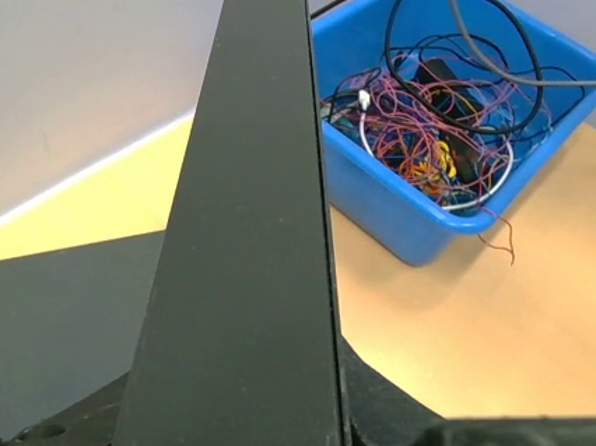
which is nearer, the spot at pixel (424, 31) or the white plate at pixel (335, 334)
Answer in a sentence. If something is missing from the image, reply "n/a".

n/a

